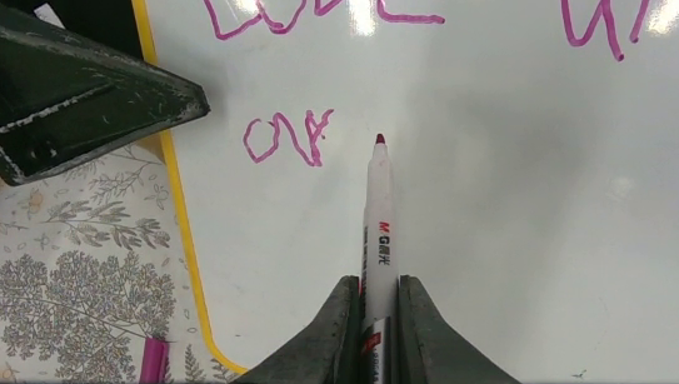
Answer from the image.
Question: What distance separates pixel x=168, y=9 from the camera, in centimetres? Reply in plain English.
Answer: It's roughly 23 cm from the lens.

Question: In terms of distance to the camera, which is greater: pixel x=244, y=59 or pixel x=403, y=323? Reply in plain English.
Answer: My answer is pixel x=244, y=59.

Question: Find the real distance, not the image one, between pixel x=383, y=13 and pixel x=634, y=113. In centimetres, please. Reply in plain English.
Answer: Roughly 10 cm in a straight line.

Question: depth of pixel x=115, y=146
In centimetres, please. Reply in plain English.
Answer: Close to 23 cm.

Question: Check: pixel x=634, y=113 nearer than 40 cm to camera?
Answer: yes

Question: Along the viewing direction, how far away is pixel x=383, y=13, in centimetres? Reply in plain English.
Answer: The depth is 21 cm.

